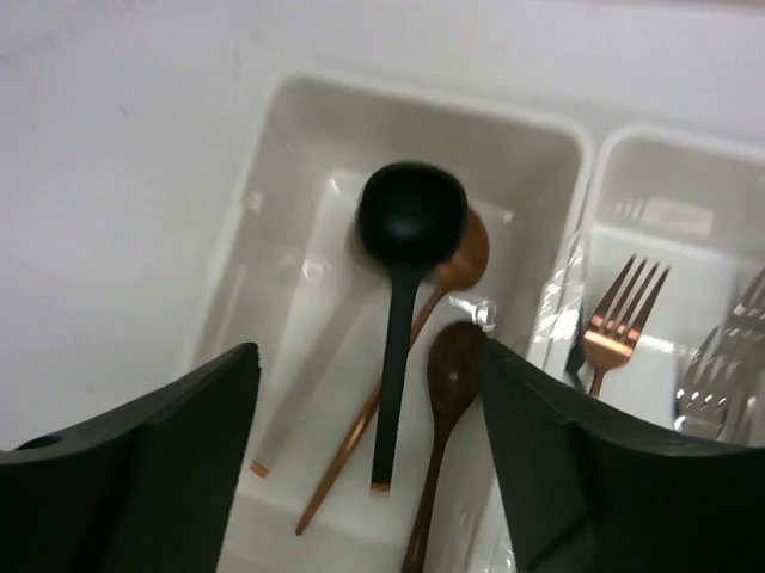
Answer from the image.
Should the robot move its gripper left or right to get away from the black spoon at pixel column 412, row 215? Answer: left
Picture-wise, does getting the brown spoon at pixel column 456, row 370 to the copper spoon at pixel column 470, row 258 require moving it down or up? Answer: up
right or left: the brown spoon at pixel column 456, row 370 position relative to gripper in the photo? Answer: right
Sideways direction to move the gripper away from the copper spoon at pixel column 470, row 258? Answer: left
